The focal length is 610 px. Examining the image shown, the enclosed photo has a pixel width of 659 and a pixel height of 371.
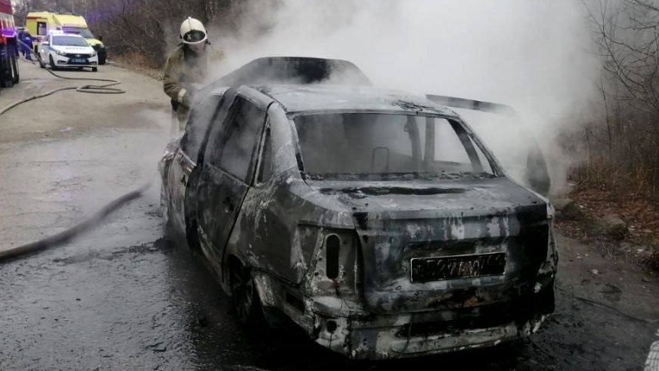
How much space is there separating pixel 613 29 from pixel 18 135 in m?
9.03

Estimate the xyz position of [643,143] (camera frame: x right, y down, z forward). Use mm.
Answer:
(3329, -443, 6402)

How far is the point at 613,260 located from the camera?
5.10 m

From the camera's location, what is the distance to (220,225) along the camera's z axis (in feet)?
12.2

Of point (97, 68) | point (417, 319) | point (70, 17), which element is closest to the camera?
point (417, 319)

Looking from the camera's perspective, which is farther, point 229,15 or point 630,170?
point 229,15

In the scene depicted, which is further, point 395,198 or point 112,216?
point 112,216

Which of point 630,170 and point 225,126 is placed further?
point 630,170

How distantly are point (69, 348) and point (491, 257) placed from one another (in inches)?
91.8

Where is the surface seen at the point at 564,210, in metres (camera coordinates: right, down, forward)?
(2.43, 0.25, 6.29)

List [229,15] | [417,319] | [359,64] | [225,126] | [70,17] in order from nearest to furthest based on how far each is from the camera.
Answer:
[417,319], [225,126], [359,64], [229,15], [70,17]

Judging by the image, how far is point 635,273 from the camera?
483cm

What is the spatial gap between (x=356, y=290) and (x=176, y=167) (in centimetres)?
263

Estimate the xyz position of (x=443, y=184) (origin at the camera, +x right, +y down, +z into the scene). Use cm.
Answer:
(62, -1, 336)

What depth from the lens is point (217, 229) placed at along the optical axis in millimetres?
3779

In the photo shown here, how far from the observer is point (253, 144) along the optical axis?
3.67m

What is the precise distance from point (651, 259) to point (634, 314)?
1.10 m

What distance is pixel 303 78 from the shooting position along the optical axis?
6.00 meters

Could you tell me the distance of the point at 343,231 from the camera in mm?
2802

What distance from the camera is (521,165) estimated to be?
5.91 meters

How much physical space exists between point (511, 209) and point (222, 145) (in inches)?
77.8

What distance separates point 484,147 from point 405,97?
2.18 ft

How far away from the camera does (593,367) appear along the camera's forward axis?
128 inches
